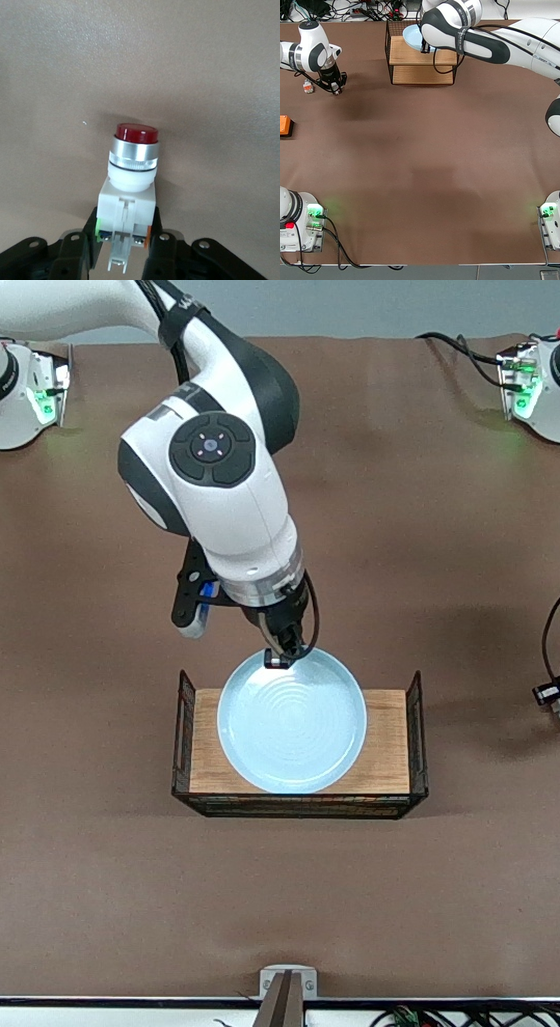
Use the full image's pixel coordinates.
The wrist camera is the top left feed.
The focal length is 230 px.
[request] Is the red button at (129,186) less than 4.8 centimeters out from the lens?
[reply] No
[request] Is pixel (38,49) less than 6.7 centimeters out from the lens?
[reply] No
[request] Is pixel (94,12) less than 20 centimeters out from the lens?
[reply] Yes
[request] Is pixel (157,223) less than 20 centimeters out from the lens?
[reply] Yes
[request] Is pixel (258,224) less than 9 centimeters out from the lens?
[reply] No
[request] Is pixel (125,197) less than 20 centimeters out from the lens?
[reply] Yes
